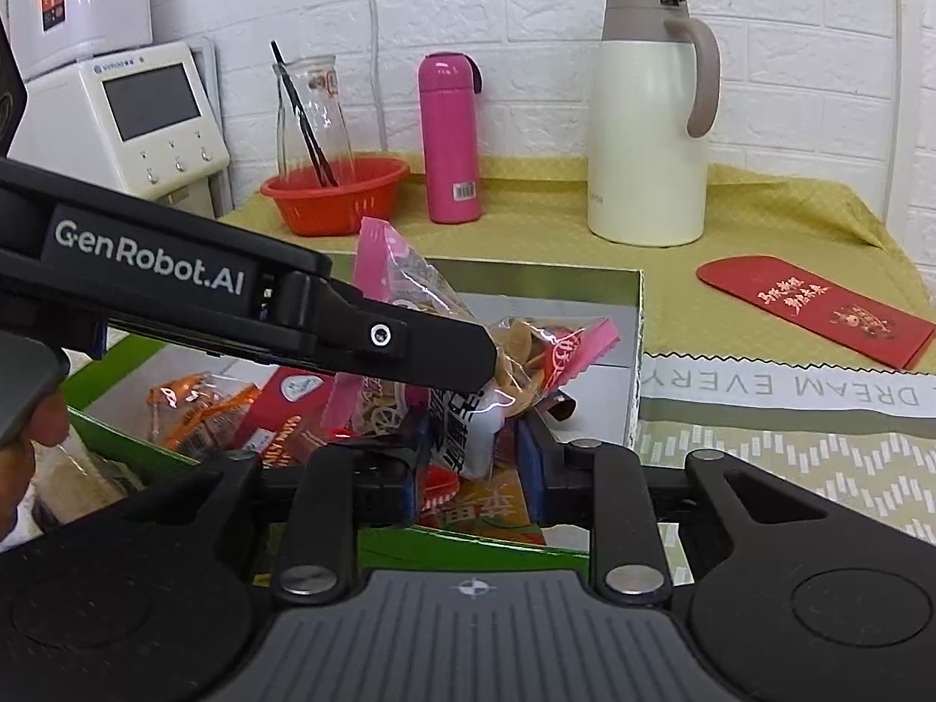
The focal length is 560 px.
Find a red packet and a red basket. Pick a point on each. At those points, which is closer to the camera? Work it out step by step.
Red packet: pixel (882, 332), depth: about 34.7 cm
Red basket: pixel (313, 211), depth: about 60.6 cm
Comparison: 34.7 < 60.6
Answer: red packet
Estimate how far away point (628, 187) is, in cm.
54.1
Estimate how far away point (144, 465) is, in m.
0.195
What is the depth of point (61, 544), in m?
0.050
